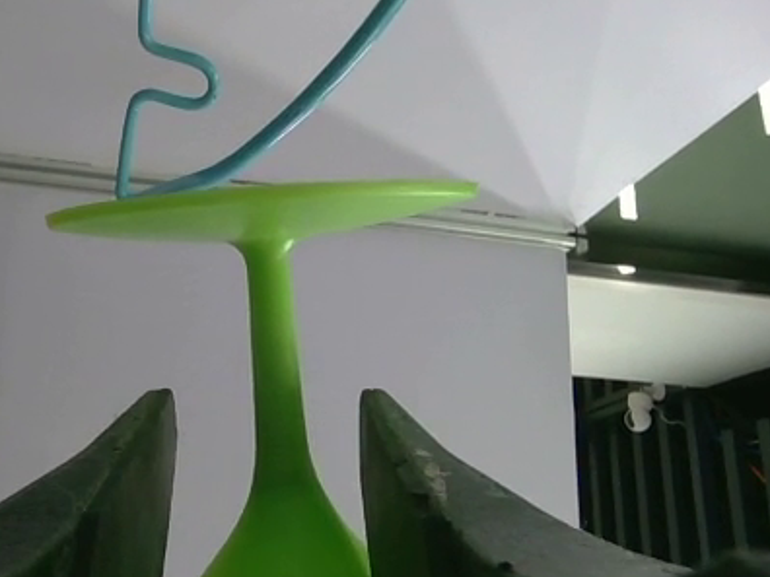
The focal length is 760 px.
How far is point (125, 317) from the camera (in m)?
0.987
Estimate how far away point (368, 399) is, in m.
0.133
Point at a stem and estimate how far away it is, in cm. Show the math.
Pixel: (282, 445)
Edge pixels: (271, 241), (283, 483)
Size in pixels = sqrt((283 - 271)^2 + (483 - 241)^2) = 242 px
True size ≈ 4.5 cm
Distance = focal length * true size / size in pixels = 760 * 4.5 / 242 = 14.1 cm
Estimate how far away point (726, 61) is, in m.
0.732
